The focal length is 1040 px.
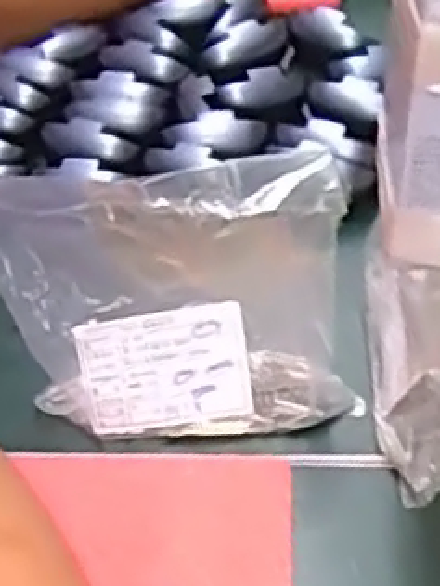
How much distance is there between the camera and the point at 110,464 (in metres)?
0.443

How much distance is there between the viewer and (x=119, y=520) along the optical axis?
41.9 cm

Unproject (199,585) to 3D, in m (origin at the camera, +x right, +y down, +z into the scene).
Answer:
(-0.008, 0.115, 0.398)

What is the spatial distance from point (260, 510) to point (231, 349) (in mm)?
70

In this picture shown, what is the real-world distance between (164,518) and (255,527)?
38mm

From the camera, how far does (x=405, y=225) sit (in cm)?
33.5

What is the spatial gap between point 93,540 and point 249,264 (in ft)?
0.421

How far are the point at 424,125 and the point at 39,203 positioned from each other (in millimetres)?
167

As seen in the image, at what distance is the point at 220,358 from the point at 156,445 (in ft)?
0.160

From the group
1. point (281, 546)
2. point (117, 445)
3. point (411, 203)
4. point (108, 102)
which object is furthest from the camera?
point (108, 102)

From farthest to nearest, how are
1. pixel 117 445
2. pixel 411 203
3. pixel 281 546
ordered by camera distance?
pixel 117 445 → pixel 281 546 → pixel 411 203

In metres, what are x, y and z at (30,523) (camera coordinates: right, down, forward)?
(-0.065, 0.079, 0.349)

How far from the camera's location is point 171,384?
0.442 metres

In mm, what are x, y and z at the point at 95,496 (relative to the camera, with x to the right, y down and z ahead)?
(-52, 86, 431)

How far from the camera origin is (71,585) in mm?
338

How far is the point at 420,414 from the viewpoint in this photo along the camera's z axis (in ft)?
1.382

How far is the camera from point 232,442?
455mm

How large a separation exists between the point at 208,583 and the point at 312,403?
96 millimetres

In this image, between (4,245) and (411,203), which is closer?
(411,203)

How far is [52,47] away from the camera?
0.597m

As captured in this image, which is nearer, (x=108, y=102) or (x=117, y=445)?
(x=117, y=445)

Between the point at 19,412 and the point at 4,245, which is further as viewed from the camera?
the point at 19,412

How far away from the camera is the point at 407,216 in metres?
0.332
